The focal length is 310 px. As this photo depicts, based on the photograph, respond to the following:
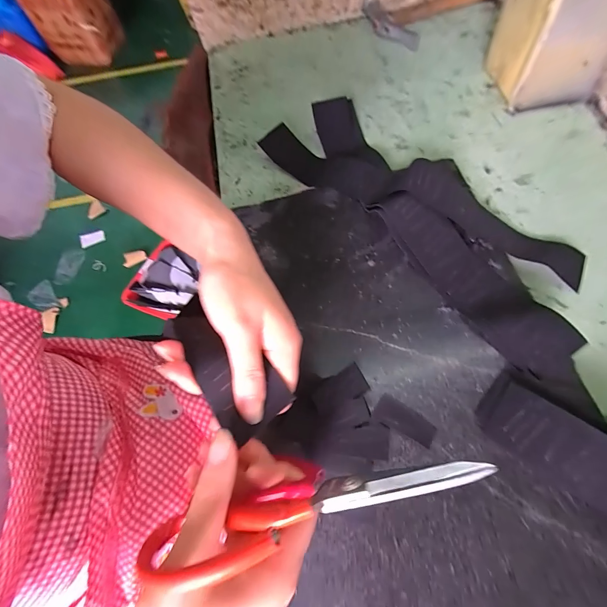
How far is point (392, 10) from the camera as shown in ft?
1.998

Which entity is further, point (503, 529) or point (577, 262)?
point (577, 262)

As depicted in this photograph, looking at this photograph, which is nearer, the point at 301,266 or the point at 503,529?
the point at 503,529

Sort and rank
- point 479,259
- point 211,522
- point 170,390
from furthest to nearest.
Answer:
1. point 170,390
2. point 479,259
3. point 211,522

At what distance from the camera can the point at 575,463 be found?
0.672 ft

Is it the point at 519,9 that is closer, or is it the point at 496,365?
the point at 496,365

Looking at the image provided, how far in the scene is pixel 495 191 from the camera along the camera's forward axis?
368 mm

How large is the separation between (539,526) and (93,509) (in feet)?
1.206

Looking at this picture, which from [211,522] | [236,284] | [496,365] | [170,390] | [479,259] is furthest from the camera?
[170,390]

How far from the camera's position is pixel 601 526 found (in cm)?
19.5

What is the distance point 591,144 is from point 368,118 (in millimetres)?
298

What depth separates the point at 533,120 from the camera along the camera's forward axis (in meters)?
0.417

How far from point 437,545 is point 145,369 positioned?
333 millimetres

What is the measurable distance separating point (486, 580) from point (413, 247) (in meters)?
0.269

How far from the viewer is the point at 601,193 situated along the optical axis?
0.347 meters

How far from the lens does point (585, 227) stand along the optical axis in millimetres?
327

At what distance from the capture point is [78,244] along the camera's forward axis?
1.506m

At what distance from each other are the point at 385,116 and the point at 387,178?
0.576ft

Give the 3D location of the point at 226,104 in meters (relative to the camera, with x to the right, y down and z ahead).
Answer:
(-0.119, -0.318, 0.518)

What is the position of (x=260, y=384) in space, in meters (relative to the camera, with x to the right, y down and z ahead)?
(-0.026, 0.051, 0.195)

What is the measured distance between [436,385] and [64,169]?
36.5cm

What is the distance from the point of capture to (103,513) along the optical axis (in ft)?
0.960

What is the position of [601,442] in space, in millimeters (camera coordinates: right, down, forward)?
(211, 98, 198)
